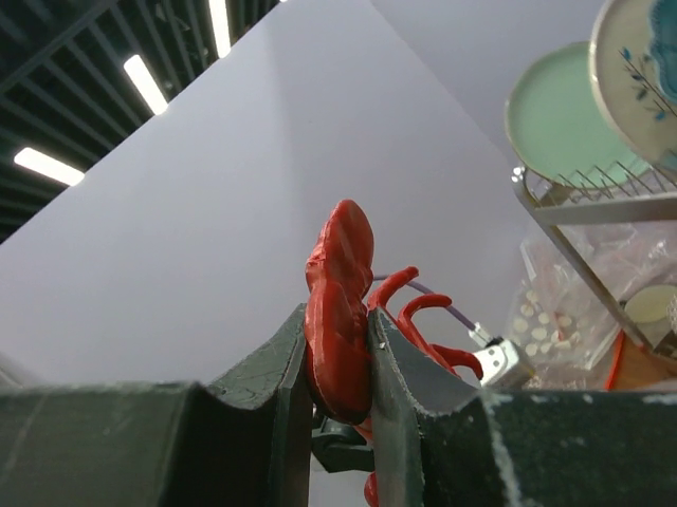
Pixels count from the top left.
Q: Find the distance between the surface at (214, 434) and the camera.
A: Looking through the camera, the surface at (214, 434) is about 4.6 cm away.
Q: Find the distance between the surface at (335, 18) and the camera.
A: Looking through the camera, the surface at (335, 18) is about 88.8 cm away.
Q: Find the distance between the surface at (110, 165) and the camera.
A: Looking through the camera, the surface at (110, 165) is about 78.5 cm away.
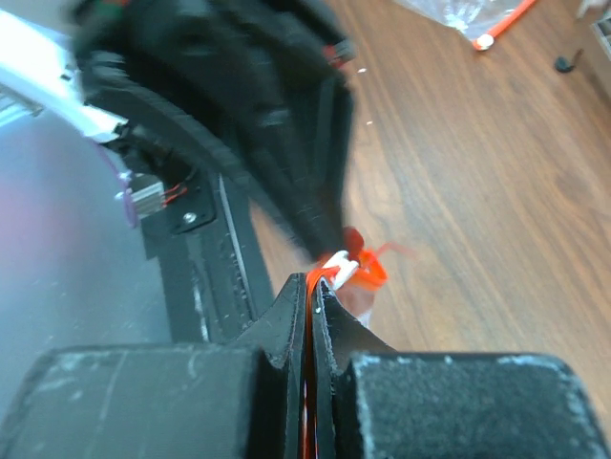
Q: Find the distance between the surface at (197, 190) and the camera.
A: Looking through the camera, the surface at (197, 190) is about 54.0 cm away.
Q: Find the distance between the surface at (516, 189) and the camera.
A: Looking through the camera, the surface at (516, 189) is about 43.4 cm away.
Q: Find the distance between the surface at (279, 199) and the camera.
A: Looking through the camera, the surface at (279, 199) is about 15.5 cm away.
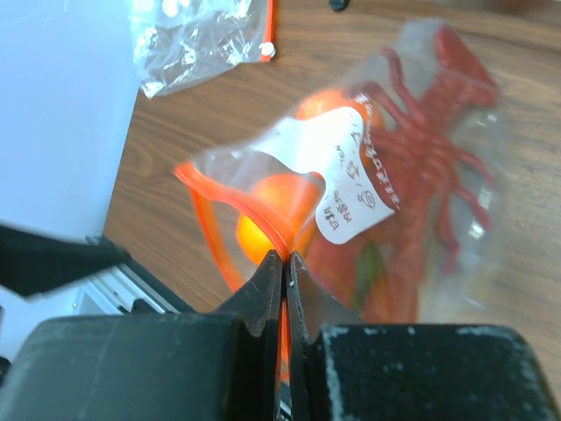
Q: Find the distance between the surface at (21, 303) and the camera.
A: Looking through the camera, the surface at (21, 303) is about 61.4 cm away.
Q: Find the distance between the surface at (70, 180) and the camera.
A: Looking through the camera, the surface at (70, 180) is about 58.4 cm away.
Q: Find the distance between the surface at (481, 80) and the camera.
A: Looking through the camera, the surface at (481, 80) is about 30.3 cm away.
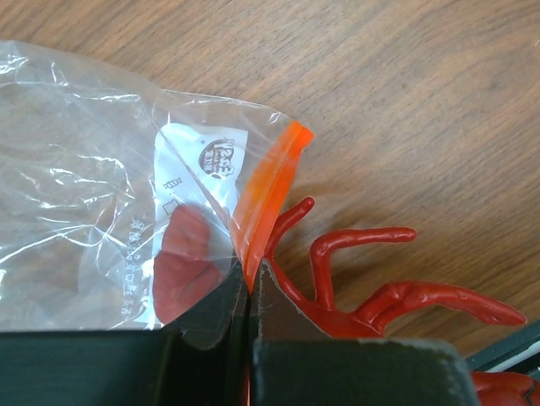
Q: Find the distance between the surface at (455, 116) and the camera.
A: Looking through the camera, the surface at (455, 116) is about 21.1 cm away.
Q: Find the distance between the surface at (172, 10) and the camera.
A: Looking through the camera, the surface at (172, 10) is about 19.2 cm away.
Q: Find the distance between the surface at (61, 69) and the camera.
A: Looking through the camera, the surface at (61, 69) is about 19.3 cm away.
